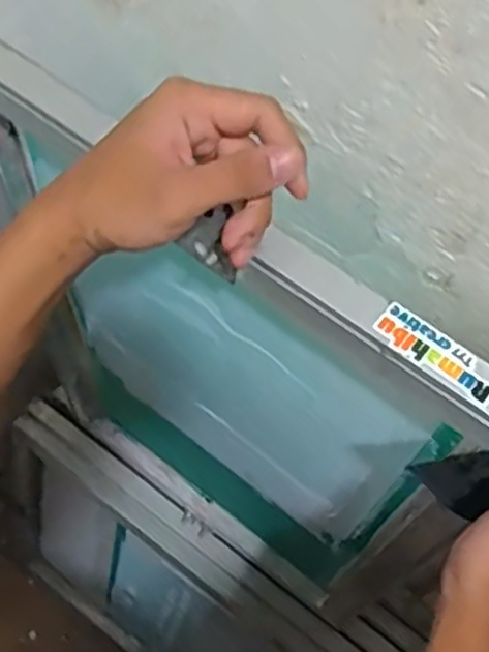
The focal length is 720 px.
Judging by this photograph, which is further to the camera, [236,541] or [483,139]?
[236,541]

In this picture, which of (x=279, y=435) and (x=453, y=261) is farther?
(x=279, y=435)

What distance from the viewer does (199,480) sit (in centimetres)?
98.0

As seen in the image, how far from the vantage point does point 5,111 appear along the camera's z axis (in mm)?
524

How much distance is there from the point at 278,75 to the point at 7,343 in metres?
0.237

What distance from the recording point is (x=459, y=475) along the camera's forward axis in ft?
1.300

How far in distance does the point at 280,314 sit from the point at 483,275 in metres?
0.135

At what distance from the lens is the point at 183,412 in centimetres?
76.2

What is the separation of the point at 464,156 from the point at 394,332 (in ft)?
0.378

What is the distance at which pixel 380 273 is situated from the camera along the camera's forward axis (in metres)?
0.532

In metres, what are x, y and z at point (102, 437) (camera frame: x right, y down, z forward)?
(-0.202, 0.160, 1.020)

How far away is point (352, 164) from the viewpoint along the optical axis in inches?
19.11

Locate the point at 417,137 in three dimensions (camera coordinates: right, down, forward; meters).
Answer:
(0.101, -0.110, 0.428)

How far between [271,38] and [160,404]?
44.3cm

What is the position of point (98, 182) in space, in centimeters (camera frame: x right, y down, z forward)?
(-7.2, -7.0, 36.2)

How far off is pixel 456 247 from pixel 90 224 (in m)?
0.240

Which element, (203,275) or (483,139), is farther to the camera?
(203,275)

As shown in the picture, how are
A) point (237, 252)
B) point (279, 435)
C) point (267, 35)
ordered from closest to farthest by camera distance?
1. point (237, 252)
2. point (267, 35)
3. point (279, 435)

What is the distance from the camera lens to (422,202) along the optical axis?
0.460m

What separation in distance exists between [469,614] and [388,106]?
11.15 inches

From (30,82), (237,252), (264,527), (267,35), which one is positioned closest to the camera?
(237,252)

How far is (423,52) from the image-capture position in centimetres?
38.7

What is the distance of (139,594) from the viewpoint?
46.32 inches
